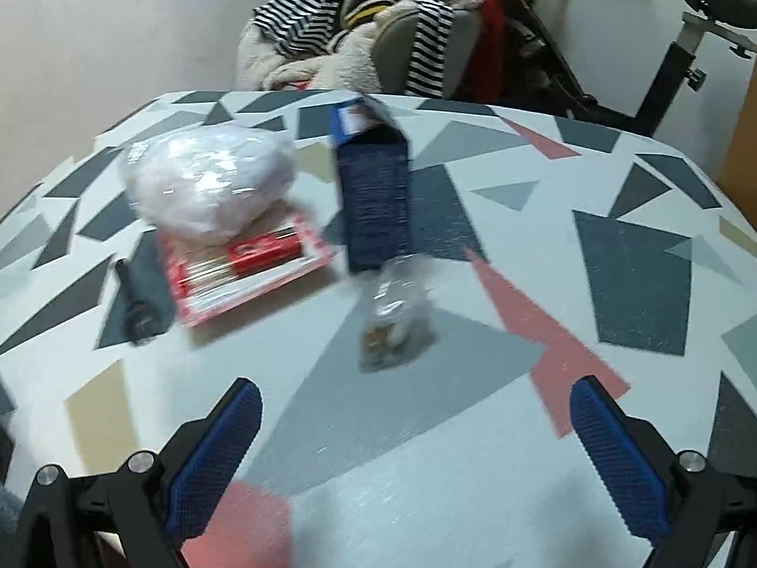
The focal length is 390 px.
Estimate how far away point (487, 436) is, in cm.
15.9
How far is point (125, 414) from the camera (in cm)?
15.2
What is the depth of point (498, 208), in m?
0.295
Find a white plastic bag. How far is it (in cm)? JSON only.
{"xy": [203, 183], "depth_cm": 20.4}
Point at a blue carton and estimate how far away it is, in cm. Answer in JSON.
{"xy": [370, 146], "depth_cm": 18.6}
